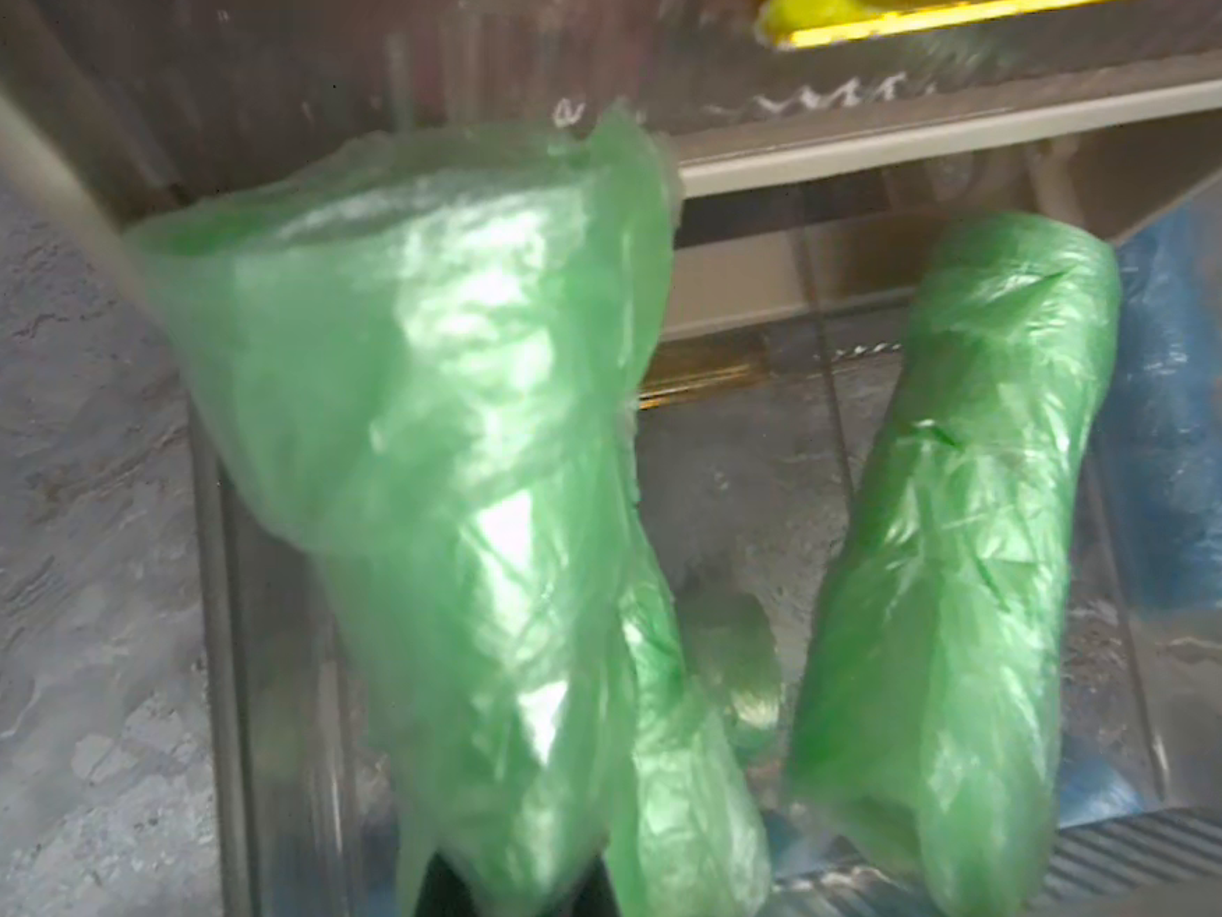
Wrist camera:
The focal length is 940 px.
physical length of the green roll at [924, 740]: 11.0 centimetres.
